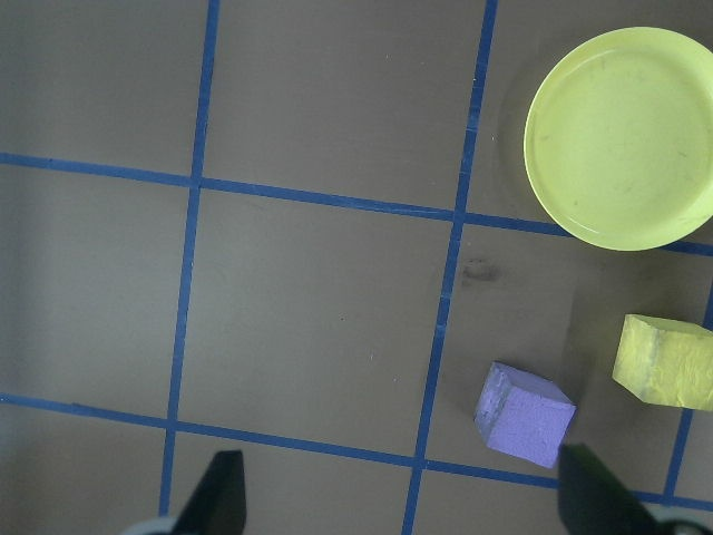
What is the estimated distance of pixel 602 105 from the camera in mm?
444

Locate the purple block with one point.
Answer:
[525,415]

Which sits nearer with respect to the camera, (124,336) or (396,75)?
(396,75)

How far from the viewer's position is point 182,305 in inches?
19.37

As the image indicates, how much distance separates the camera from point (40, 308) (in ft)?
1.643

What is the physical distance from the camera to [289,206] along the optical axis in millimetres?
474

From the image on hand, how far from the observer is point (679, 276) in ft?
1.512

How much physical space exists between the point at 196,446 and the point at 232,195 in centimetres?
25.0

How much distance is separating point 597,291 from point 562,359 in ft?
0.230

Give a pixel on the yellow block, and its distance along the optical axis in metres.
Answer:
[666,362], 0.412 metres

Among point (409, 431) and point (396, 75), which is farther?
point (409, 431)

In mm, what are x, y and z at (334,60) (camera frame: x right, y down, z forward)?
(-23, -182, 456)

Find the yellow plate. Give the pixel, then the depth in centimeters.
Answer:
(623, 135), 44.6 centimeters

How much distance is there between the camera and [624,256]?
0.462m

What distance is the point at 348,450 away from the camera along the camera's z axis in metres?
0.499

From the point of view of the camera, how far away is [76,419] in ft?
1.684

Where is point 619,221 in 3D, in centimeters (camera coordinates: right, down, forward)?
(22.9, -4.0, 45.5)

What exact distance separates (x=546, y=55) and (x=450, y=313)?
241 mm

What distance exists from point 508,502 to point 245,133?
428 millimetres
